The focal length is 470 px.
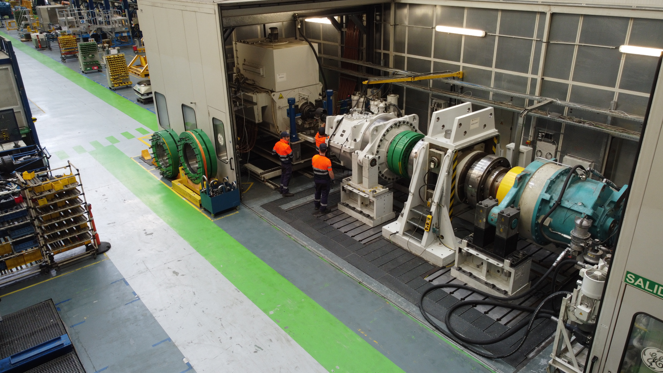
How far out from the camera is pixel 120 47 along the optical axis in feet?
86.8

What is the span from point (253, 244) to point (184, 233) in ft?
4.59

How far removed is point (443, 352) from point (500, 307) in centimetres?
126

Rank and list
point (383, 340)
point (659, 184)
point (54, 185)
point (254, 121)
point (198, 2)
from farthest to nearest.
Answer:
point (254, 121) > point (198, 2) > point (54, 185) > point (383, 340) > point (659, 184)

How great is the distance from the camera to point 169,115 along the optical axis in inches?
455

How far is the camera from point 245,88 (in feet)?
35.2

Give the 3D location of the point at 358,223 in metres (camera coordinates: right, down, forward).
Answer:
(0.51, 0.70, 8.75)

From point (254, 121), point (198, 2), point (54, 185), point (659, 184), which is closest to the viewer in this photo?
point (659, 184)

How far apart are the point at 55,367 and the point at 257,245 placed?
3465 millimetres

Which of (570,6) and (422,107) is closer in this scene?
(570,6)

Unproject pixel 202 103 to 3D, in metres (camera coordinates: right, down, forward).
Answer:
(-2.70, -1.74, 9.84)

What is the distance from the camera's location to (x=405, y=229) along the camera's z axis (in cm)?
796

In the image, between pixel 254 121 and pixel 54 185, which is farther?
pixel 254 121

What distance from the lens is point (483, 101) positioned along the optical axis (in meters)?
9.13

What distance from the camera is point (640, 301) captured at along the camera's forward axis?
364 centimetres

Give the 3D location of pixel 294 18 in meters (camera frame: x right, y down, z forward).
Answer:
(-0.82, -3.75, 10.53)

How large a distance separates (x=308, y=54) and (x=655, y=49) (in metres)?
6.42

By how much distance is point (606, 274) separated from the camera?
14.5ft

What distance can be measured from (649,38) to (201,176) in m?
8.15

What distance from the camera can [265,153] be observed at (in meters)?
11.6

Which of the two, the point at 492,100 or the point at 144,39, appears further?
the point at 144,39

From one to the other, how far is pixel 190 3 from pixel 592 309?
836 centimetres

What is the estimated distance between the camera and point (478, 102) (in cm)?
906
